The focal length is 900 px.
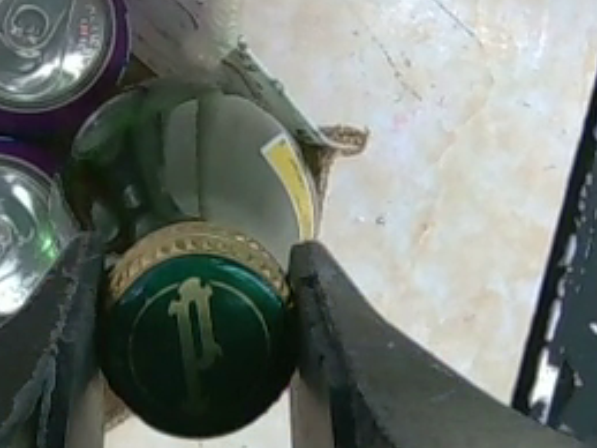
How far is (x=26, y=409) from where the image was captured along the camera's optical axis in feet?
0.259

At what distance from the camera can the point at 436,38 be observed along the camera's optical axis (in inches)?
16.80

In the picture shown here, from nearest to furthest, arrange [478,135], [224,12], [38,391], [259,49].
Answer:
1. [38,391]
2. [224,12]
3. [259,49]
4. [478,135]

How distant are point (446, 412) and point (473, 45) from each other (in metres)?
0.371

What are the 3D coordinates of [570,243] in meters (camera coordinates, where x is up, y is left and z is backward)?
(-0.008, -0.129, -0.449)

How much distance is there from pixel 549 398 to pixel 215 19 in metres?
0.294

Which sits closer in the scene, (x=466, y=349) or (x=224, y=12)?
(x=224, y=12)

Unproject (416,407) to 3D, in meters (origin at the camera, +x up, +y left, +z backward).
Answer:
(-0.016, -0.010, -0.083)

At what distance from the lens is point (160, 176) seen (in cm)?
16.1

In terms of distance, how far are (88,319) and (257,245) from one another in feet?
0.088

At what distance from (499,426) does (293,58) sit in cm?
34.4

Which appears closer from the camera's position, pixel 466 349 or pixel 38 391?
pixel 38 391

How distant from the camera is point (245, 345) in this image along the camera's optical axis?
0.329 ft

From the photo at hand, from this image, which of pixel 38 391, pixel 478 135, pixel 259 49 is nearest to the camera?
pixel 38 391

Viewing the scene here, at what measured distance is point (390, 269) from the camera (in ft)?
1.398

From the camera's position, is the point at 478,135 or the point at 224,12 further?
the point at 478,135

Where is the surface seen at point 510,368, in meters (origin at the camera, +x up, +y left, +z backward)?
(-0.067, -0.098, -0.444)

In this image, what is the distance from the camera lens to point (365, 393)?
3.39 inches

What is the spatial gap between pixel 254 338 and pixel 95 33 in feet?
0.641

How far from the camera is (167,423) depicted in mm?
79

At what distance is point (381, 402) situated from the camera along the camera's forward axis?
0.084 m

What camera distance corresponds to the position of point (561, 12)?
443mm
